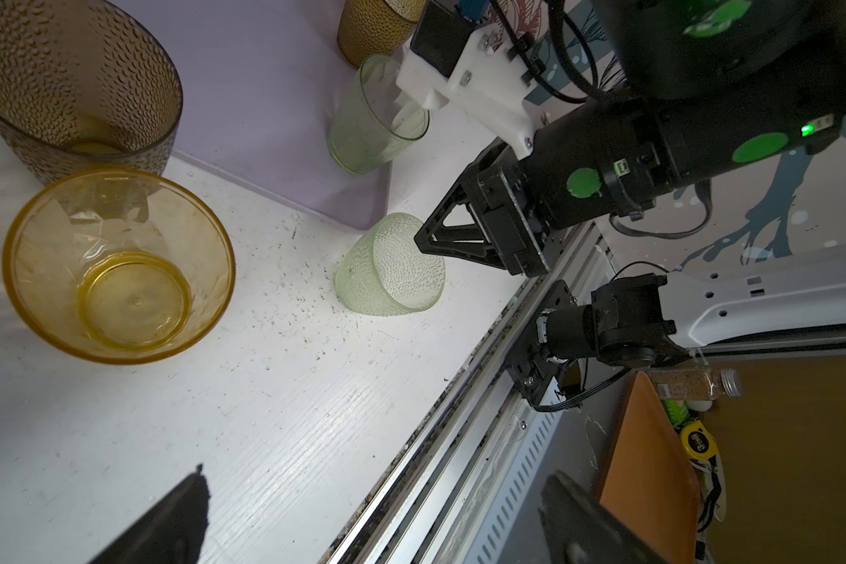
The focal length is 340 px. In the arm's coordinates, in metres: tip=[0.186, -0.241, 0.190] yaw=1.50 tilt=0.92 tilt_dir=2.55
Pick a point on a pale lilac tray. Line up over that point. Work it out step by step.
Pale lilac tray: at (263, 68)
Spot straight below the gripper: (229, 439)
Gap right in the picture ≈ -0.007 m, after correcting for the viewing angle (in raw pixels, the point is right of the landing spot)
Gap up in the picture ≈ 0.297 m
Picture right, in the arm's axes = (cos(yaw), sin(yaw)) = (cos(1.50), sin(1.50)) = (0.071, 0.997)
Picture up, in the arm's axes = (-sin(yaw), cos(yaw)) = (-0.997, 0.071)
Move = gap right × picture right + gap up × picture up = -0.007 × (0.071, 0.997) + 0.297 × (-0.997, 0.071) = (-0.297, 0.014) m
New position = tip + move = (0.186, -0.241) + (-0.297, 0.014) = (-0.111, -0.227) m
Distance to move = √((-0.297)² + 0.014²) = 0.297 m
Lined up to begin with (within 0.02 m)? 0.297 ≥ 0.02, so no
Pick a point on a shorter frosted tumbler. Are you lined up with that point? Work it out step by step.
Shorter frosted tumbler: at (388, 277)
Spot straight below the gripper: (229, 439)
Gap right in the picture ≈ 0.079 m
Gap up in the picture ≈ 0.104 m
Picture right, in the arm's axes = (cos(yaw), sin(yaw)) = (cos(1.50), sin(1.50)) = (0.071, 0.997)
Picture up, in the arm's axes = (-sin(yaw), cos(yaw)) = (-0.997, 0.071)
Move = gap right × picture right + gap up × picture up = 0.079 × (0.071, 0.997) + 0.104 × (-0.997, 0.071) = (-0.098, 0.086) m
New position = tip + move = (0.186, -0.241) + (-0.098, 0.086) = (0.088, -0.155) m
Distance to move = √((-0.098)² + 0.086²) = 0.130 m
Lined up (within 0.02 m)? 0.130 ≥ 0.02, so no
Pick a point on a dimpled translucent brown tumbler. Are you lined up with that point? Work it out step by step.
Dimpled translucent brown tumbler: at (70, 76)
Spot straight below the gripper: (229, 439)
Gap right in the picture ≈ -0.115 m
Gap up in the picture ≈ 0.182 m
Picture right, in the arm's axes = (cos(yaw), sin(yaw)) = (cos(1.50), sin(1.50)) = (0.071, 0.997)
Picture up, in the arm's axes = (-sin(yaw), cos(yaw)) = (-0.997, 0.071)
Move = gap right × picture right + gap up × picture up = -0.115 × (0.071, 0.997) + 0.182 × (-0.997, 0.071) = (-0.190, -0.102) m
New position = tip + move = (0.186, -0.241) + (-0.190, -0.102) = (-0.004, -0.343) m
Distance to move = √((-0.190)² + (-0.102)²) = 0.216 m
Lined up (within 0.02 m)? 0.216 ≥ 0.02, so no
